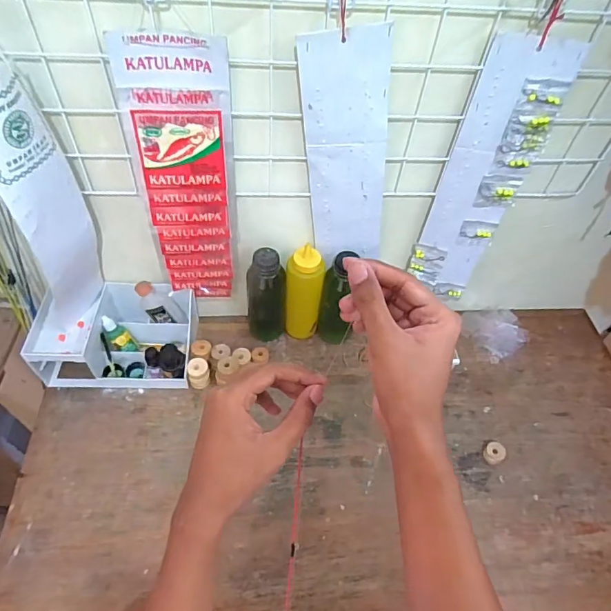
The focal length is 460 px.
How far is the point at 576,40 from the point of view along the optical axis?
18.93 inches

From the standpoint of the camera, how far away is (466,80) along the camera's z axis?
0.523m

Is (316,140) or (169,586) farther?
(316,140)

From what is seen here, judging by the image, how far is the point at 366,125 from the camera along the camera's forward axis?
534 millimetres

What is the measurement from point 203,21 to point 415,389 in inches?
16.21

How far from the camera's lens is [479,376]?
31.36 inches

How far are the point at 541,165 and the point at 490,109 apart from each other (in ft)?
0.510

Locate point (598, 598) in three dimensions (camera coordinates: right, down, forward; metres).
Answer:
(0.389, 0.389, 0.606)

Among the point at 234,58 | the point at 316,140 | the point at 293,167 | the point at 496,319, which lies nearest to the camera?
the point at 234,58

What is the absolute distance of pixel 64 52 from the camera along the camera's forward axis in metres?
0.471

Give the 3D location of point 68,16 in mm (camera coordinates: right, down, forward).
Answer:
(-231, -282, 446)

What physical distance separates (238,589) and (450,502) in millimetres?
407

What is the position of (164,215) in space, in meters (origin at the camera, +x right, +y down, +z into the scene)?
(-0.187, -0.120, 0.607)

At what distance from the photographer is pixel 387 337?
0.996 ft

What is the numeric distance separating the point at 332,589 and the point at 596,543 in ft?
1.231

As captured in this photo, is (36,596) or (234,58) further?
(36,596)

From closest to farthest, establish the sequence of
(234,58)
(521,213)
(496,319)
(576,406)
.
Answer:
(234,58) → (521,213) → (576,406) → (496,319)

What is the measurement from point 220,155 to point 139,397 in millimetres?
410

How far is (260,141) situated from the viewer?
1.892 ft

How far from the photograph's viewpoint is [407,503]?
1.036ft

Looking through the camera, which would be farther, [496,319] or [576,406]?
[496,319]

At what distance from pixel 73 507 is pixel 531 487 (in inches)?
25.97

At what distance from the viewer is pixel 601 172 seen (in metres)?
0.637
